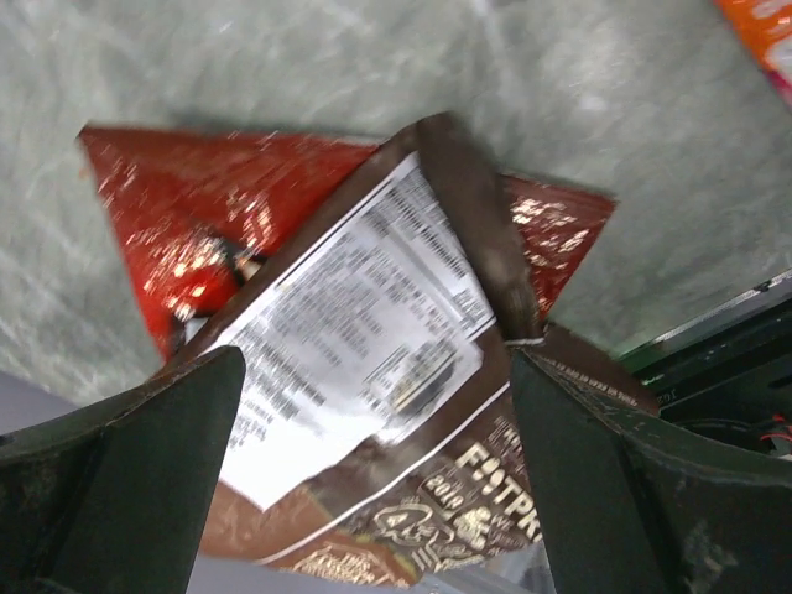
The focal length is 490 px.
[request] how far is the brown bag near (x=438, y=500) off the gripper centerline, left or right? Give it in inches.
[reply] 0.6 to the right
